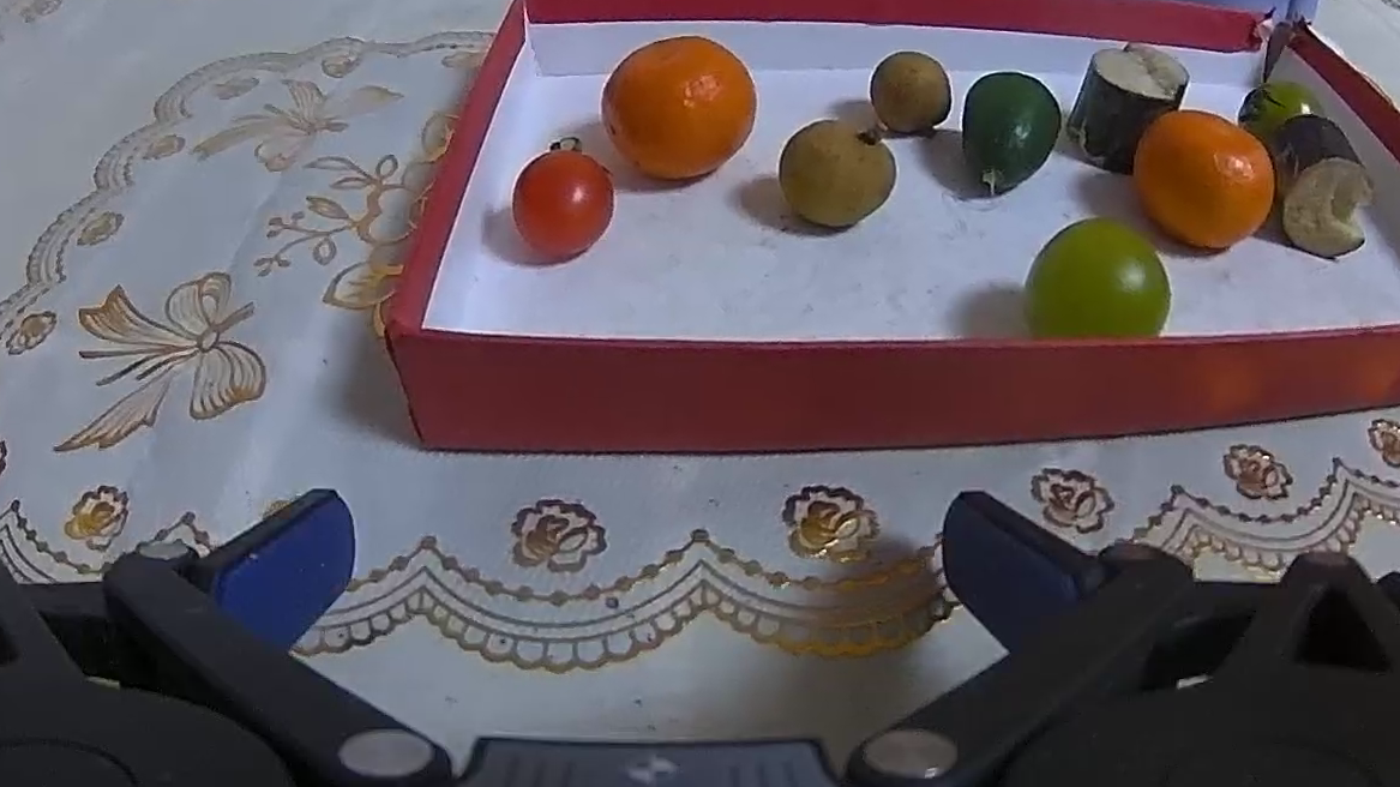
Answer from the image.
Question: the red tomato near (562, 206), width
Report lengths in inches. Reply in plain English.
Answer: About 1.1 in across.

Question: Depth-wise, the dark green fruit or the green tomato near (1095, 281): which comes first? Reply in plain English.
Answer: Going with the green tomato.

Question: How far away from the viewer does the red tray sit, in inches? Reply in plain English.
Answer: The camera is 6.4 in from the red tray.

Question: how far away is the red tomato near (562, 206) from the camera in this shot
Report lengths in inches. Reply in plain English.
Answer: That's 8.8 in.

